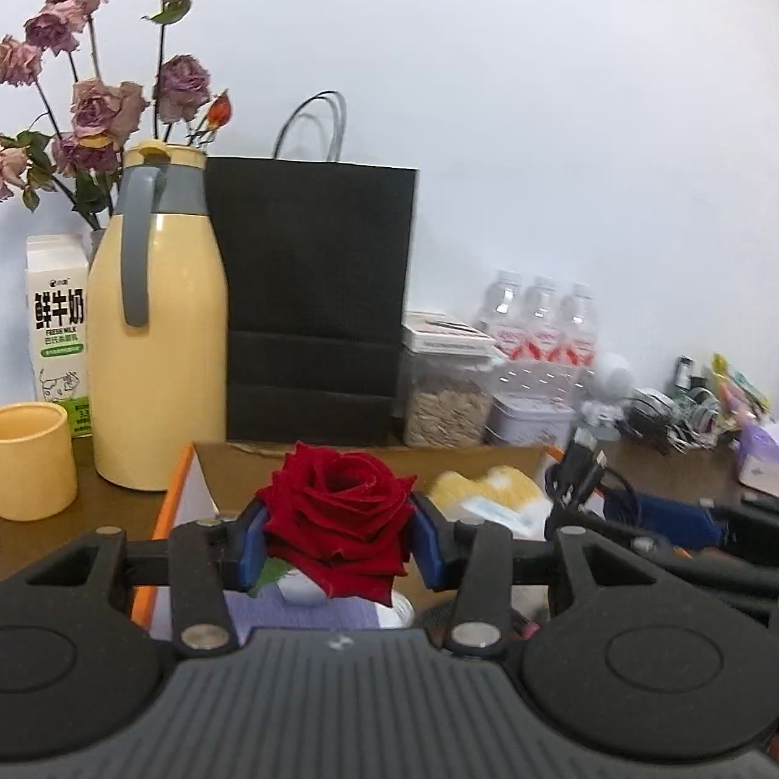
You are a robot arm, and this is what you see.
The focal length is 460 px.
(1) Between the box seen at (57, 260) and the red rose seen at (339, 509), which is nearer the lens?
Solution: the red rose
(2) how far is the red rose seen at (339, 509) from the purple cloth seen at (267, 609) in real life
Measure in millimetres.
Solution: roughly 125 millimetres
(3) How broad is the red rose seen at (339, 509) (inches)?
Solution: roughly 1.6 inches
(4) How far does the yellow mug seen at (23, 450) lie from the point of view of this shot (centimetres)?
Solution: roughly 30.1 centimetres
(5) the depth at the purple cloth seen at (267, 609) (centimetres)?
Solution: roughly 21.4 centimetres
